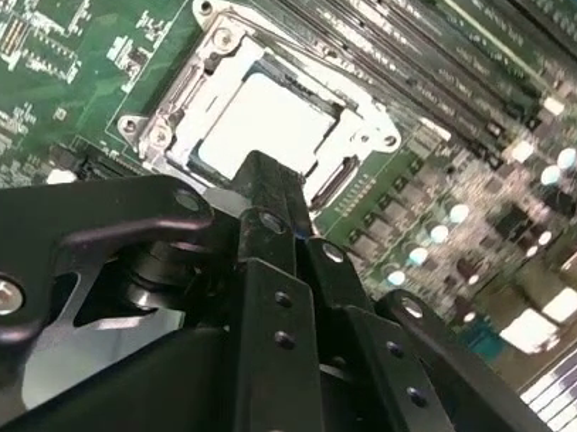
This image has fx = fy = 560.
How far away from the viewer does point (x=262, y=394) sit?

Point (x=262, y=394) sits about 7.3 cm away.

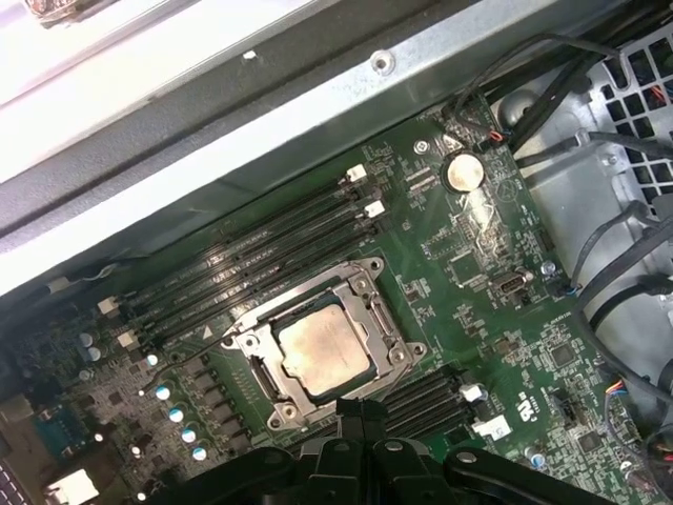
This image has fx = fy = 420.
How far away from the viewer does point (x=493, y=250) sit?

Point (x=493, y=250) sits about 24.0 cm away.

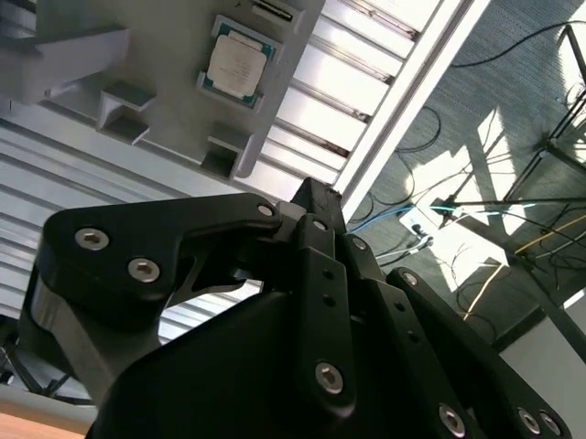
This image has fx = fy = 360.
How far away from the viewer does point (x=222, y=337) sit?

Point (x=222, y=337) sits about 7.1 cm away.

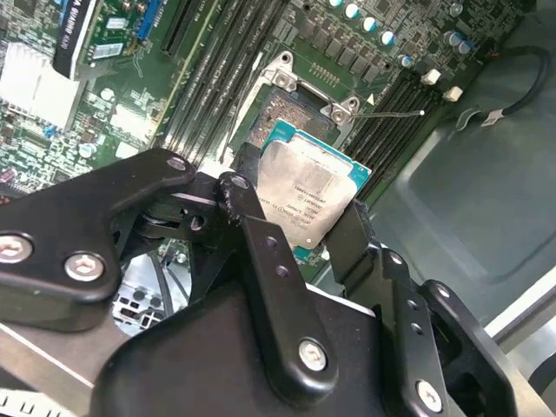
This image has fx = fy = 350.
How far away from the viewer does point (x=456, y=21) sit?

Point (x=456, y=21) sits about 22.3 cm away.

